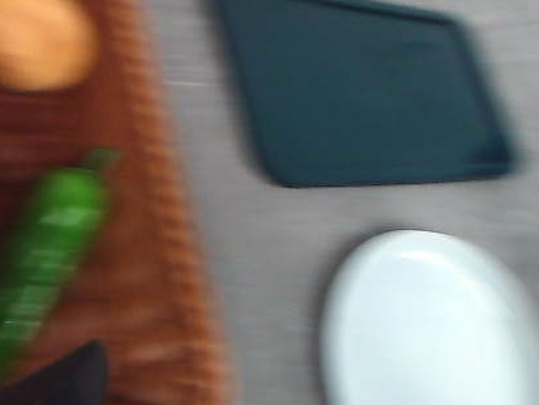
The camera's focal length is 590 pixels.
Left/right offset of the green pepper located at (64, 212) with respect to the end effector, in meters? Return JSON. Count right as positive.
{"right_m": -0.121}
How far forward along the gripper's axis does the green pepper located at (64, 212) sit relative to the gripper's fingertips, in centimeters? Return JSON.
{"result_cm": 14.8}
